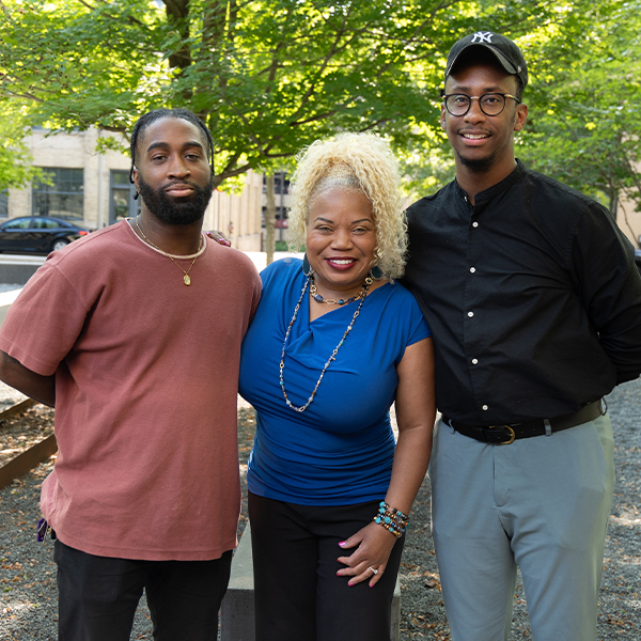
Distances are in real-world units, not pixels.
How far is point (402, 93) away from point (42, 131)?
29.3 meters

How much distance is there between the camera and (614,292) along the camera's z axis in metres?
2.46

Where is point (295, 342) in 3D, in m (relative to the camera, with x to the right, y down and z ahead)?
(-0.09, 0.08, 2.56)

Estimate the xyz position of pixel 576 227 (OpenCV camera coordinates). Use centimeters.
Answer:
(90, -33, 247)

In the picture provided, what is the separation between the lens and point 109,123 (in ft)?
22.5

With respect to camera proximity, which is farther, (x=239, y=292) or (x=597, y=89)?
(x=597, y=89)

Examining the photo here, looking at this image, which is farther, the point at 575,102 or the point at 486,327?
the point at 575,102

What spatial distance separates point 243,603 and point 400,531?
1.34 metres

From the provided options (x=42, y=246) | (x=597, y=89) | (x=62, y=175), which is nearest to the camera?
(x=597, y=89)

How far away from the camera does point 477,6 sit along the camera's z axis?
7.65m

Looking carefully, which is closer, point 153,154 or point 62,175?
point 153,154

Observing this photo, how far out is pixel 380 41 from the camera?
7254 millimetres

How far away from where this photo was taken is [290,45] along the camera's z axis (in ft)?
24.4

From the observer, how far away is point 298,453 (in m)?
2.52

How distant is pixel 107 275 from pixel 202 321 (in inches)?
13.8

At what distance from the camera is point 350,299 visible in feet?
8.60

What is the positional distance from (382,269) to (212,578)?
1.27 metres

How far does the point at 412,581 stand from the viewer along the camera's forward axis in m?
4.70

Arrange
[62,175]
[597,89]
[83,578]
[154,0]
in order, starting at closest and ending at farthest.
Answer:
[83,578] < [154,0] < [597,89] < [62,175]

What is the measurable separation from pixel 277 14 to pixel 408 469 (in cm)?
584

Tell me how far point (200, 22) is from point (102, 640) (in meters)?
6.36

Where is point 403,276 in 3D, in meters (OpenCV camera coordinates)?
(0.32, -0.17, 2.73)

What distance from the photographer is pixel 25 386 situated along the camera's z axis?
2.42 metres
